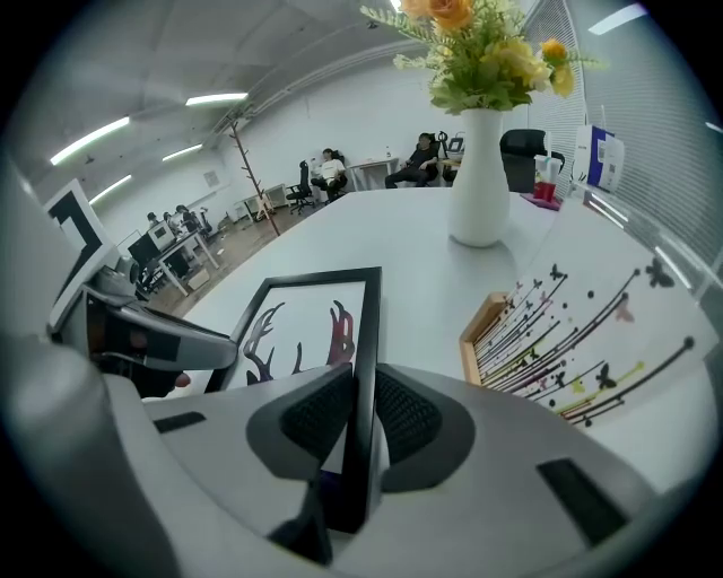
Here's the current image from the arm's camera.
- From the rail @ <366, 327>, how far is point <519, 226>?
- That's roughly 39.5 centimetres.
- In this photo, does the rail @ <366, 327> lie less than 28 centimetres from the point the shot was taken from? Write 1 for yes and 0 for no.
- 1
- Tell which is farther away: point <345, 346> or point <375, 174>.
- The farther one is point <375, 174>.
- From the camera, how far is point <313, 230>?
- The depth is 44.2 centimetres.
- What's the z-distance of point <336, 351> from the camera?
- I'd estimate 13.0 centimetres.
